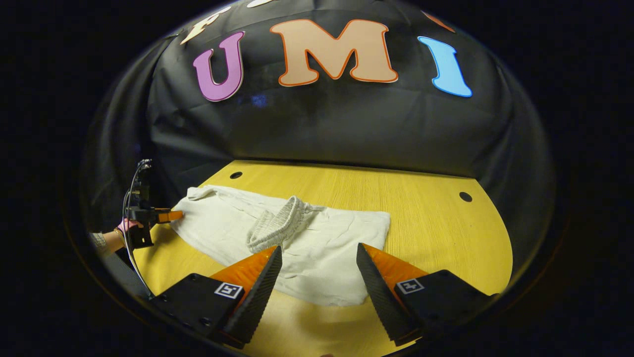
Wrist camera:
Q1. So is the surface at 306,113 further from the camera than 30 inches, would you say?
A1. no

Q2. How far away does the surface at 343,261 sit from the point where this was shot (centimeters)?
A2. Along the camera's viewing axis, the surface at 343,261 is 26.4 centimeters out.

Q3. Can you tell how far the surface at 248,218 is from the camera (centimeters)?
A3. From the lens, the surface at 248,218 is about 38.1 centimeters away.

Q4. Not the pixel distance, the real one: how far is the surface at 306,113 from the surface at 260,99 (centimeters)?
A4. From the surface at 306,113 to the surface at 260,99 it is 17.0 centimeters.

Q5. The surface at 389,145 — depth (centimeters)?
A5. The depth of the surface at 389,145 is 44.4 centimeters.

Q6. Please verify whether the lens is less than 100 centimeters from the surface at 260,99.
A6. yes

